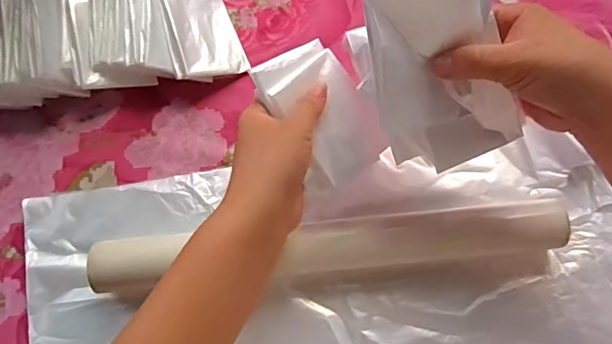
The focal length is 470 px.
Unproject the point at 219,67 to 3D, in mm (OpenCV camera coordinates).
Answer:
(-77, -93, 424)

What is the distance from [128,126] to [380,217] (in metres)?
0.24

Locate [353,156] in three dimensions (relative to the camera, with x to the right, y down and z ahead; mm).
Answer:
(35, -12, 349)

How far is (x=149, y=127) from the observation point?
423mm

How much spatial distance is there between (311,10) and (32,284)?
13.37 inches

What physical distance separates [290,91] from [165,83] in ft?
0.51

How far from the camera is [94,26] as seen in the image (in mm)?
408

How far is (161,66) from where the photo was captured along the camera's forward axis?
16.01 inches

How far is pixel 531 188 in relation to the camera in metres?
0.40

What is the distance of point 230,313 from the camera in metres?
0.28

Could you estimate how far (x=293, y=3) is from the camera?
460 millimetres

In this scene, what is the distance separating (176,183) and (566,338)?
0.33 meters

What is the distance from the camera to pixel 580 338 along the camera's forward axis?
14.39 inches

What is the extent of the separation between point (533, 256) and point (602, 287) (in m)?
0.06

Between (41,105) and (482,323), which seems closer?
(482,323)

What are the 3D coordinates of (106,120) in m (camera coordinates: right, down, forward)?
(-0.178, -0.046, 0.425)

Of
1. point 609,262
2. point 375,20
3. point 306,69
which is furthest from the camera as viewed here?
point 609,262

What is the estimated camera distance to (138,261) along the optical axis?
14.36 inches

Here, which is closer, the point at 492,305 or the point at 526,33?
the point at 526,33

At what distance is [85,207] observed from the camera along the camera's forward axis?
39.5 cm

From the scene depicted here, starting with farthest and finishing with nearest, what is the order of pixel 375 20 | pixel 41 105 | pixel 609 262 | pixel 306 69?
pixel 41 105
pixel 609 262
pixel 306 69
pixel 375 20

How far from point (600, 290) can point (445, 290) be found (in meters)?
0.12

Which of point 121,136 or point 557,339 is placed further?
point 121,136
